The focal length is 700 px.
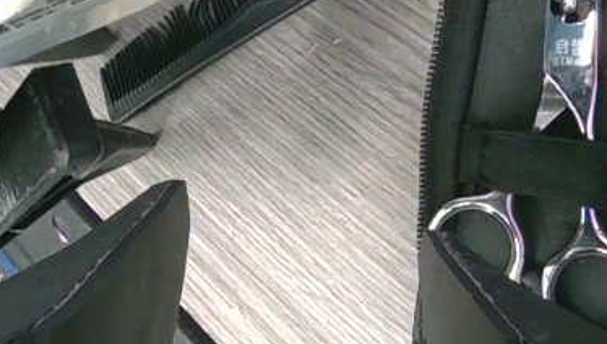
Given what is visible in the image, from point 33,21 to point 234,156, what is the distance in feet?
0.45

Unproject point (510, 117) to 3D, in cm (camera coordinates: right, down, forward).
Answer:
(5.0, -1.3, 17.0)

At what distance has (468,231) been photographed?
18.0cm

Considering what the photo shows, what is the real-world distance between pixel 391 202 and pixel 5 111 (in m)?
0.11

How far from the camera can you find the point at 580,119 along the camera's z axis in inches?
6.19

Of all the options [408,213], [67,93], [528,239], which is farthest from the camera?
[408,213]

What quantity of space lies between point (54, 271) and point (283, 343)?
0.14 meters

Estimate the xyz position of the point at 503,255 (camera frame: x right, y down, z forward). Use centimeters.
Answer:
(5.0, 2.1, 17.6)

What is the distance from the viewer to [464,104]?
17.6cm

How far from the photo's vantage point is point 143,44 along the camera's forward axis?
0.26 metres

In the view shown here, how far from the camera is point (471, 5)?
6.68 inches

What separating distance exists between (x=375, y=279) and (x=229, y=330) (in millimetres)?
71

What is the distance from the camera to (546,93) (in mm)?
162

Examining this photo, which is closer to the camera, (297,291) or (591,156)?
(591,156)

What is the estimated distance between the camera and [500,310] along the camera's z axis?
0.10 meters

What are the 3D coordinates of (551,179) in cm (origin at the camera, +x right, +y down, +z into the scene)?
(5.7, 0.2, 16.2)

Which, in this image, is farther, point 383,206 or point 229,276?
point 229,276

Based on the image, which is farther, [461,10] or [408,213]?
[408,213]

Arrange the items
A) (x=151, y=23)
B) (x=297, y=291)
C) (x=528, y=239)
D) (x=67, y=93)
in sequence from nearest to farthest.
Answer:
(x=67, y=93)
(x=528, y=239)
(x=297, y=291)
(x=151, y=23)

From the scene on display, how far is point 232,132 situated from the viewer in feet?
0.79

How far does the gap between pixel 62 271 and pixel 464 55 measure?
10.9 cm

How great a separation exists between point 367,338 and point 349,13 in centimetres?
10.0

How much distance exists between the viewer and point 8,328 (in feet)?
0.29
